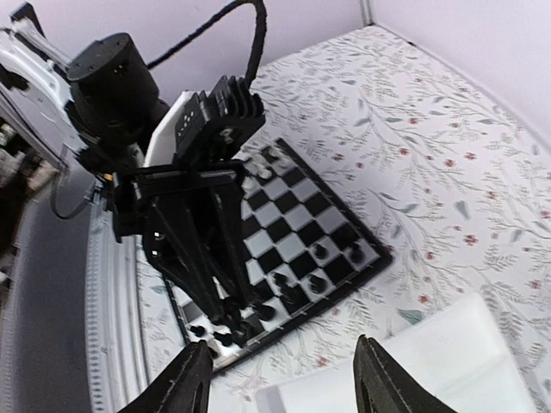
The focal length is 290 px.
[request] Fingertips to the black pawn located at <318, 284>, what's the distance? Reply in plain English.
[reply] Distance from the fingertips to the black pawn located at <318, 284>: 0.249 metres.
